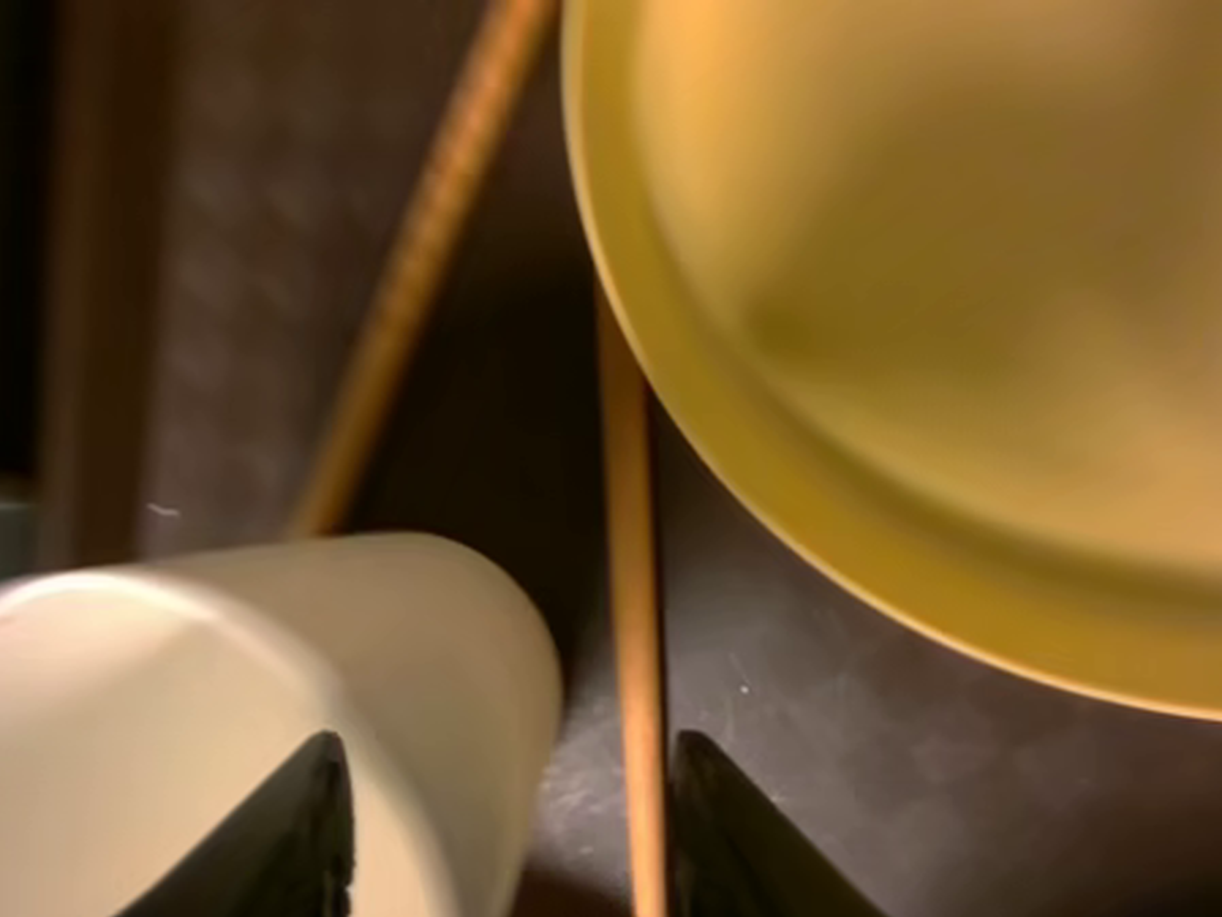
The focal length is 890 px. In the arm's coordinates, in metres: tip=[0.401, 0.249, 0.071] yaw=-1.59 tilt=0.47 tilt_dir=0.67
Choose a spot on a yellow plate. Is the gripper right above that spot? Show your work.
Yellow plate: at (1187, 648)
Spot straight below the gripper: (616, 652)
Error right in the image ≈ 0.085 m
Error up in the image ≈ 0.010 m
Image right, in the arm's axes = (cos(yaw), sin(yaw)) = (cos(-1.59), sin(-1.59)) = (-0.019, -1.000)
Image up, in the arm's axes = (-sin(yaw), cos(yaw)) = (1.000, -0.019)
Move = error right * image right + error up * image up = 0.085 * (-0.019, -1.000) + 0.010 * (1.000, -0.019) = (0.008, -0.085) m
New position = tip + move = (0.401, 0.249) + (0.008, -0.085) = (0.409, 0.164) m
Distance to move = sqrt(0.008^2 + (-0.085)^2) = 0.085 m
Lined up (within 0.02 m)? 0.085 >= 0.02, so no
